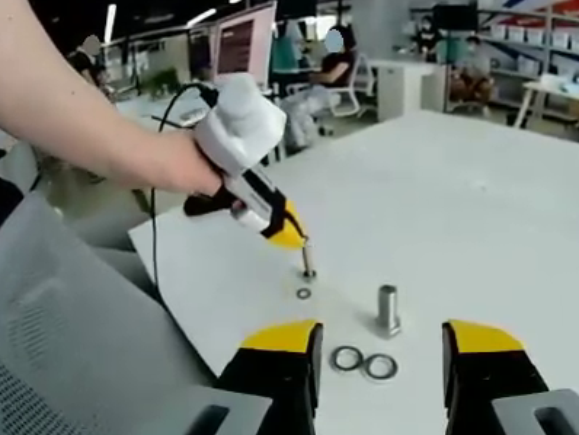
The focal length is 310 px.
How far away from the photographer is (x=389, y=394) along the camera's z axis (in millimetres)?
253

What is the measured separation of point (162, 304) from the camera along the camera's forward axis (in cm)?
42.2

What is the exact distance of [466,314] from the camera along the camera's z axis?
0.308m

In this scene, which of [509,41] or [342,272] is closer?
[342,272]

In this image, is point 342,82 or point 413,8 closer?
point 342,82

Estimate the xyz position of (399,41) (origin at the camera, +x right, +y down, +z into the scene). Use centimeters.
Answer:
(204.4, -355.1, 515.3)

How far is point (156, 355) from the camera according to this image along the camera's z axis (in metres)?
0.306

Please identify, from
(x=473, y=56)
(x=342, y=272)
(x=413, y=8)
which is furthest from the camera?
(x=413, y=8)

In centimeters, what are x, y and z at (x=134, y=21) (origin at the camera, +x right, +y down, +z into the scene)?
(-304.0, -322.8, 414.0)

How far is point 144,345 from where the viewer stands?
0.993ft

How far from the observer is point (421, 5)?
446.2 cm

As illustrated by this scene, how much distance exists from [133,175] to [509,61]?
5566 mm

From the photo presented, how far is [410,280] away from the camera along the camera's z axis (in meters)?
0.379

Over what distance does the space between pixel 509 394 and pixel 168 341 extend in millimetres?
378

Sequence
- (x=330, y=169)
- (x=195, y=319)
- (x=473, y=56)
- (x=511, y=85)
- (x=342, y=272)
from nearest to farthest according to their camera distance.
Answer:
1. (x=195, y=319)
2. (x=342, y=272)
3. (x=330, y=169)
4. (x=473, y=56)
5. (x=511, y=85)

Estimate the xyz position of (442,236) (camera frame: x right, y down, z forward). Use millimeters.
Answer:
(240, 34, 442)

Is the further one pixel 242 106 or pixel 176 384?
pixel 176 384

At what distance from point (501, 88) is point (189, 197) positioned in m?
5.339

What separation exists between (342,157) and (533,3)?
5.398 m

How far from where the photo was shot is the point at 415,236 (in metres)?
0.458

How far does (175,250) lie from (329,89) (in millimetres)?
2283

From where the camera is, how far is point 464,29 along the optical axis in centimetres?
300.8

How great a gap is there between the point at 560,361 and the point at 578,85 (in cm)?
329.5
